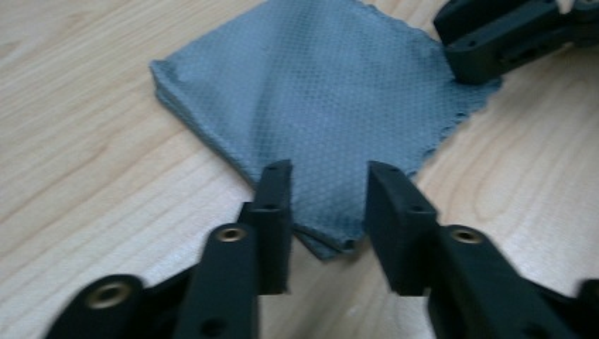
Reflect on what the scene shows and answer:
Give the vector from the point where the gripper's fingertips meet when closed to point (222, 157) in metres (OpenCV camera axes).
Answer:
(-0.041, -0.013, 0.013)

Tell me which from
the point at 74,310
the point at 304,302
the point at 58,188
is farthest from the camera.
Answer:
the point at 58,188

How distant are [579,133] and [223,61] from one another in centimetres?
16.2

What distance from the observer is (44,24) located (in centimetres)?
16.9

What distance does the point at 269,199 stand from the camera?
0.246 ft

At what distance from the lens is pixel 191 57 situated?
144mm

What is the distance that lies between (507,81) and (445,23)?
4.2 centimetres

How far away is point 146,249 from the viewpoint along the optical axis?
4.21 inches

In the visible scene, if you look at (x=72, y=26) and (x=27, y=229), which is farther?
(x=72, y=26)

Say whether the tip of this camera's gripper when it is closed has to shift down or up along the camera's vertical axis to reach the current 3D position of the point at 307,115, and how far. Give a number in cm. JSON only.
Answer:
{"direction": "up", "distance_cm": 3.1}

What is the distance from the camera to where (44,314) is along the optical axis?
9.6 centimetres

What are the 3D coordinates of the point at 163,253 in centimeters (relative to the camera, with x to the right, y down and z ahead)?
(-4.7, 2.9, 10.6)

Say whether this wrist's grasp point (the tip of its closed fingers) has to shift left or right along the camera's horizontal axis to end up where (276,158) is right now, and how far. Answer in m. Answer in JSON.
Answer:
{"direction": "left", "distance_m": 0.018}

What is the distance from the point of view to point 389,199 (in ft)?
0.243

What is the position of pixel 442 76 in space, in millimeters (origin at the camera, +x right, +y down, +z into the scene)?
(67, -44, 144)

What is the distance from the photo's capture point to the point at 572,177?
0.401ft

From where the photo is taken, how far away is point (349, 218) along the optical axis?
0.098 m

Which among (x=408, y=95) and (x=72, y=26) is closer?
(x=408, y=95)

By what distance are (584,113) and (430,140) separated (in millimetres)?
77

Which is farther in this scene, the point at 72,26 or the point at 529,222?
the point at 72,26

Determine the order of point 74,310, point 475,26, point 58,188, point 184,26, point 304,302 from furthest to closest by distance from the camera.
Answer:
point 184,26 > point 475,26 > point 58,188 > point 304,302 > point 74,310

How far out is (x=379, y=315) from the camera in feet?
0.317

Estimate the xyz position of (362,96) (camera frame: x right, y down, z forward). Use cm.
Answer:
(2.8, -3.3, 13.8)

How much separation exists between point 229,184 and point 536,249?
11.4 centimetres

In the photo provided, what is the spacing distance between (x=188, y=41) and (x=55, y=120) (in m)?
0.073

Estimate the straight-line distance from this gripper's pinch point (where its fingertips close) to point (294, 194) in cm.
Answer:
1.7
